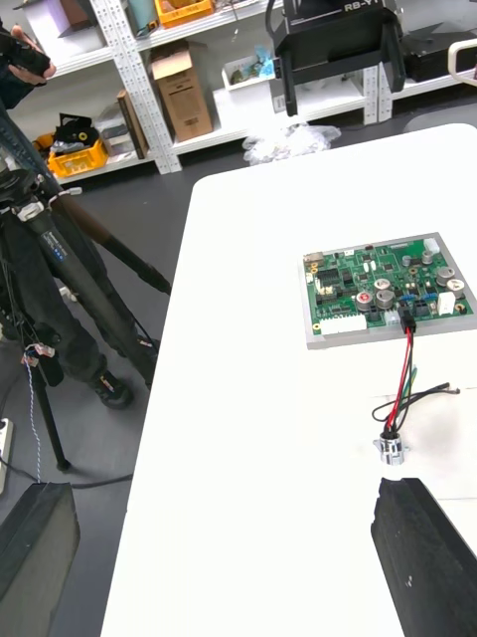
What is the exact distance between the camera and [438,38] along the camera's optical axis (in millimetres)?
2403

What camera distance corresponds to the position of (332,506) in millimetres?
468

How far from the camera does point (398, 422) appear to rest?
1.674 feet

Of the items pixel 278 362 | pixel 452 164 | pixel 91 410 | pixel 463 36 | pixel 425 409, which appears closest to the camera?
pixel 425 409

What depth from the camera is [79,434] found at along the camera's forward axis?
1504mm

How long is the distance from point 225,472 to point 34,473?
1238mm

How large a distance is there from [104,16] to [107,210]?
1027mm

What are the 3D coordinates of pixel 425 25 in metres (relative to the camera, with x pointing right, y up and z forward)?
(1.245, 1.905, 2.517)

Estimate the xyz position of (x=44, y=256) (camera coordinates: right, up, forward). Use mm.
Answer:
(-370, 118, 751)

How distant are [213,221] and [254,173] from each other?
22.5cm

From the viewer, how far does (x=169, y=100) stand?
2.40m

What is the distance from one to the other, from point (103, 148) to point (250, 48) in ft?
3.82

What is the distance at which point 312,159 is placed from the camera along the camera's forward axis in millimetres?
1054

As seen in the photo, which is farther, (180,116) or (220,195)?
(180,116)

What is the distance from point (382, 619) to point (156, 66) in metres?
2.69

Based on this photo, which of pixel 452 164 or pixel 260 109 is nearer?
pixel 452 164

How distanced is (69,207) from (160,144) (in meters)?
1.92

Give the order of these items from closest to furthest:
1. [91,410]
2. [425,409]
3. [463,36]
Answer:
[425,409]
[91,410]
[463,36]

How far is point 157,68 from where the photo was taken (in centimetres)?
227.6

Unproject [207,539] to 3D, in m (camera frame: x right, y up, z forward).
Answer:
(-0.034, -0.275, 0.477)

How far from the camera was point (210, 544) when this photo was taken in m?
0.47

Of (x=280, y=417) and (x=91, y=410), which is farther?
(x=91, y=410)

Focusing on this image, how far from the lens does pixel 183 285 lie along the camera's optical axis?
823 millimetres
